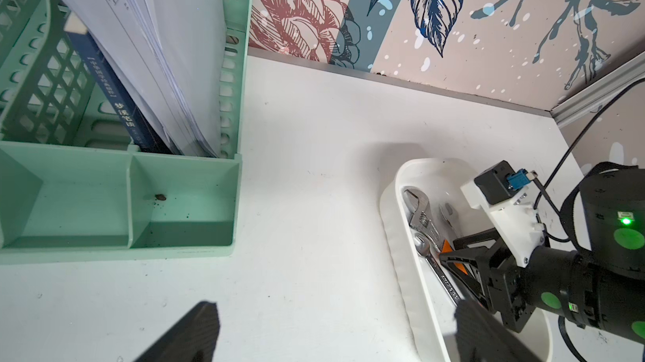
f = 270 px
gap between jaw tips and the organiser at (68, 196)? ~28.0 centimetres
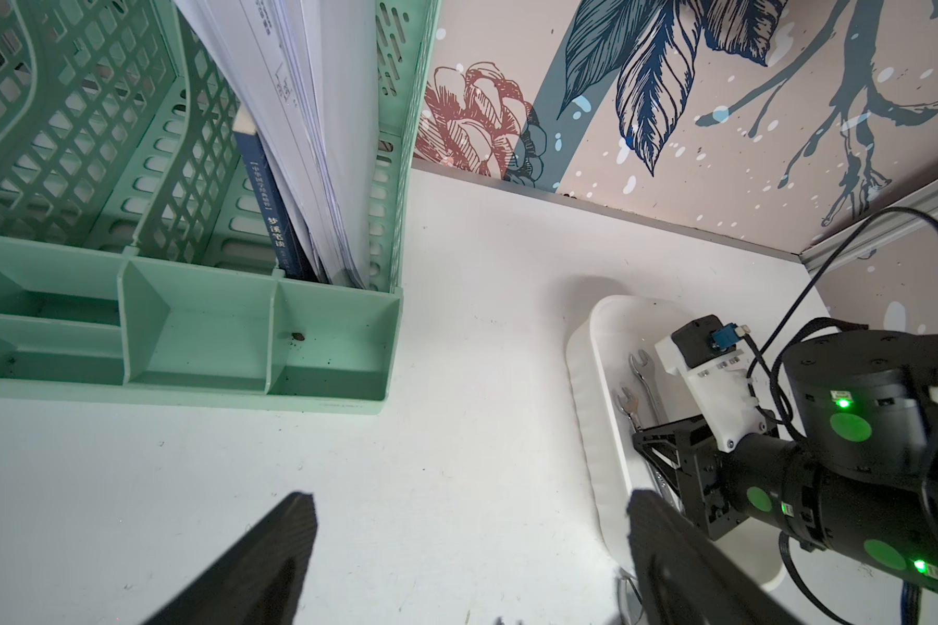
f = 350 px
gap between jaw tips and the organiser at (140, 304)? ~25.7 centimetres
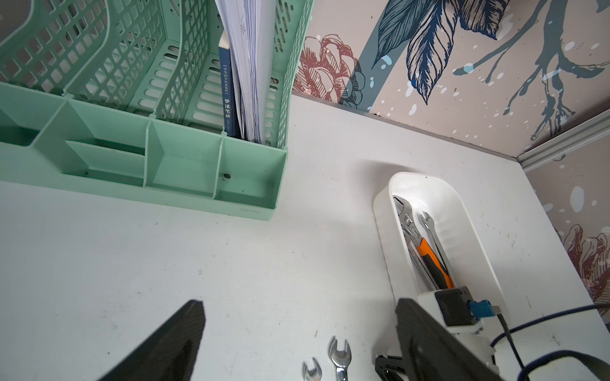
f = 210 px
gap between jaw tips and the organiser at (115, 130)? ~30.9 centimetres
